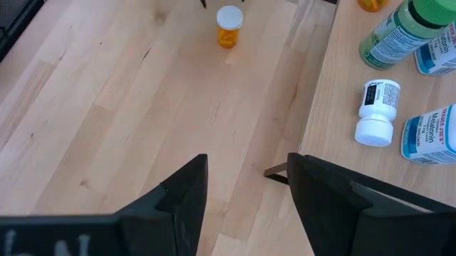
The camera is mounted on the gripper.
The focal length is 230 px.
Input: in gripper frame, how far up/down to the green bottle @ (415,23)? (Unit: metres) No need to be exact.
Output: The gripper should go 0.07 metres up.
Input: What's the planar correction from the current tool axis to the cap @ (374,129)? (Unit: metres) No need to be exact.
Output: Move 0.14 metres to the right and 0.03 metres down.
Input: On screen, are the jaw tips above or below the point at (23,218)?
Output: The jaw tips appear above the point at (23,218) in the photo.
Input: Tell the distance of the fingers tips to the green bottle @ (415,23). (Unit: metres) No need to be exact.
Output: Something like 0.24 metres.
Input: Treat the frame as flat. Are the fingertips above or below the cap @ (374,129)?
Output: The fingertips appear below the cap @ (374,129) in the frame.
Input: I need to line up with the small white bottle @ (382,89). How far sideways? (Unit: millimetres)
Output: Estimate: 154 millimetres to the right.
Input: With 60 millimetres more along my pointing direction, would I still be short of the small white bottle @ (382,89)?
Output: yes
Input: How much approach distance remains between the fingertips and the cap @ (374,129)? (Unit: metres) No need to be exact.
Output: About 0.12 metres along the axis.
